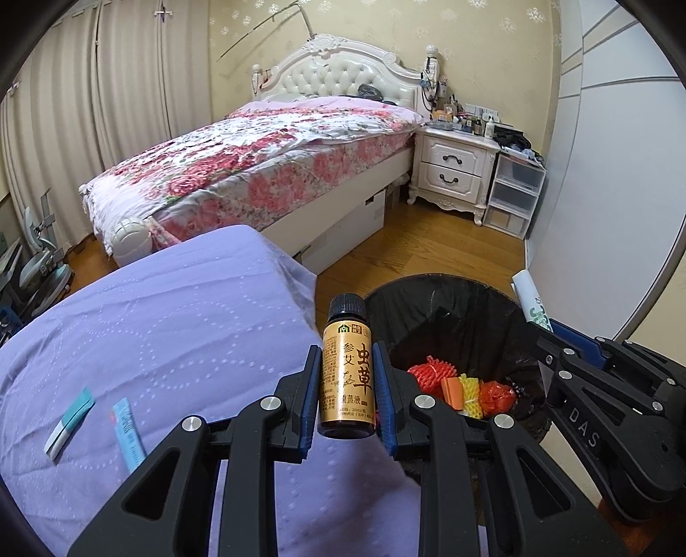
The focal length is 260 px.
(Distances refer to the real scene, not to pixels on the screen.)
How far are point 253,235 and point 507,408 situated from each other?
39.1 cm

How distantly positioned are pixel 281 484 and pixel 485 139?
1.812 m

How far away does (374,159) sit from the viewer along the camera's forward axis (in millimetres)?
1126

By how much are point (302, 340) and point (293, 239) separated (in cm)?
73.3

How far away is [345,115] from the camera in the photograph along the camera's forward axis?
118.7 cm

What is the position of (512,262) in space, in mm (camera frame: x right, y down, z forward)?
(950, -149, 1284)

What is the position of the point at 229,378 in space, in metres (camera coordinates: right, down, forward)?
(-0.082, 0.063, 0.162)

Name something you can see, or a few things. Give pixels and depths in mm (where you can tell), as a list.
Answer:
- small gold bottle [347,377]: 99 mm
- blue sachet [129,433]
- purple cloth [172,326]: 196 mm
- white nightstand [455,167]: 1398 mm
- bin [450,313]: 345 mm
- floral bed [266,159]: 655 mm

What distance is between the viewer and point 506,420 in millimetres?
61

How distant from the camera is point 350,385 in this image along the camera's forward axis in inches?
3.81

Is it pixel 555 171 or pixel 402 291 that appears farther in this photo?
pixel 555 171

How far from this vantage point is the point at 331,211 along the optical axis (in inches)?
40.02

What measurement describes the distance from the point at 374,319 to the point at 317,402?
0.239m

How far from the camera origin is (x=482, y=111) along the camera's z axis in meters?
1.370

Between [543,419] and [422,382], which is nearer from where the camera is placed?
[543,419]

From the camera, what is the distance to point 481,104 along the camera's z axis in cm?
135.4

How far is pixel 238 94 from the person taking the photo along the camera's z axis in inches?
89.05

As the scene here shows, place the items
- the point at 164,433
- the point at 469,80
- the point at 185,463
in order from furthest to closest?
the point at 469,80
the point at 164,433
the point at 185,463
